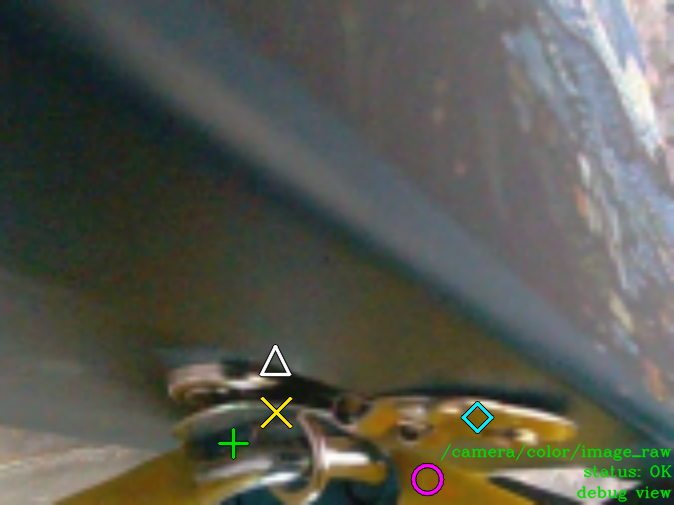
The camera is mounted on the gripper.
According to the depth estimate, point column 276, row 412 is 3 inches from the camera.
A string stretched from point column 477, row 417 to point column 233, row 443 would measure 1 inch.
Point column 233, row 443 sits 3 inches from the camera.
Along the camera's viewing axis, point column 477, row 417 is 3 inches out.
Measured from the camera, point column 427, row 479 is 3 inches away.
